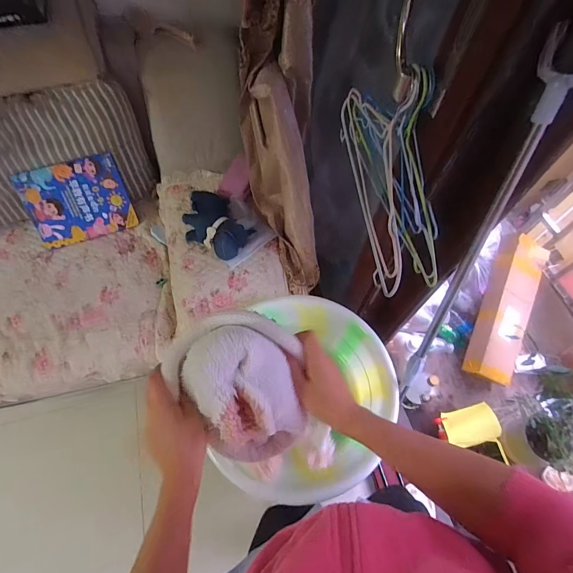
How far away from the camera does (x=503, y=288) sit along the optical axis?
136.7cm

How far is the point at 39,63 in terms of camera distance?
0.964 m

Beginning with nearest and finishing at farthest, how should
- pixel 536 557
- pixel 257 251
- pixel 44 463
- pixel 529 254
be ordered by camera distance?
pixel 536 557 < pixel 257 251 < pixel 44 463 < pixel 529 254

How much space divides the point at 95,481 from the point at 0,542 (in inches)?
12.05

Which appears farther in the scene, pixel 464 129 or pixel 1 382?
pixel 1 382

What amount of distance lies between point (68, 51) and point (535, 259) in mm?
1835

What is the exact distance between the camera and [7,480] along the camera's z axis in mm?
1156

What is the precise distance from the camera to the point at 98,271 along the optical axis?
3.435 ft

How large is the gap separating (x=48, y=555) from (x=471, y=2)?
1889mm

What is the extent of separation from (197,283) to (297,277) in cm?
29.6

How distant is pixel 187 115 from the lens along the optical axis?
1.078m

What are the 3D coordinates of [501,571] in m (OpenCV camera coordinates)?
(0.197, 0.261, 0.304)

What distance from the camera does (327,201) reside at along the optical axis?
1239 mm

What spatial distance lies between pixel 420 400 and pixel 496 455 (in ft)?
0.979

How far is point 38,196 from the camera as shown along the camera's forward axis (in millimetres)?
1034

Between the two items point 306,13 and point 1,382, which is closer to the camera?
point 306,13

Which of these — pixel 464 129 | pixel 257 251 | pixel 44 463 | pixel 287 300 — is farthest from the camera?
pixel 44 463

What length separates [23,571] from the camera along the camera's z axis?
116.9 cm

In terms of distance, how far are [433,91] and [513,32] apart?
0.109 meters

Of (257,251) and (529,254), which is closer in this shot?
(257,251)

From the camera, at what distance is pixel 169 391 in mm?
402

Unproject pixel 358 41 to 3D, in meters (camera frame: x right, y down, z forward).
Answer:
(0.176, -0.603, 0.817)

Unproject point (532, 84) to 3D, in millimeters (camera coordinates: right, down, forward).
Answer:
(296, -243, 399)
